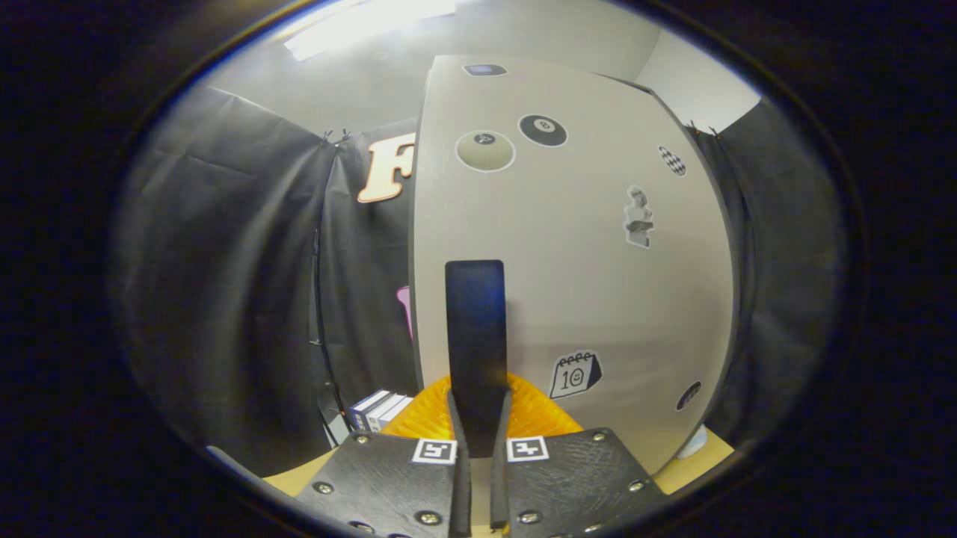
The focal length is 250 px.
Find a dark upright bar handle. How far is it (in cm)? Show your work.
Position in the image: (475, 336)
Edge pixels: (449, 360), (506, 357)
Size in pixels = sqrt((506 - 449)^2 + (360 - 357)^2) = 57 px
True size: about 2.7 cm
Distance from the camera = focal length * true size / size in pixels = 250 * 2.7 / 57 = 11.8 cm
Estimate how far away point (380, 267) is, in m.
0.521
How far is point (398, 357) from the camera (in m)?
0.516
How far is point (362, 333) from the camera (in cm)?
51.2
